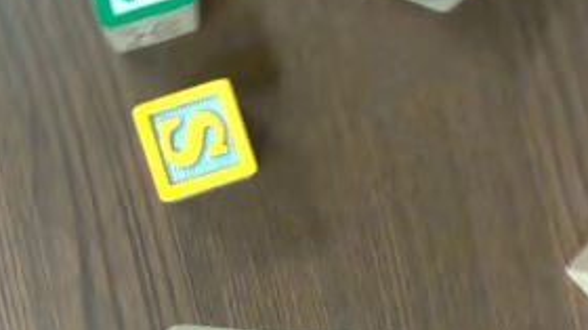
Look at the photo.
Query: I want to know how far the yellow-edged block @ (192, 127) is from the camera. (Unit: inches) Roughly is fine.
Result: roughly 8in
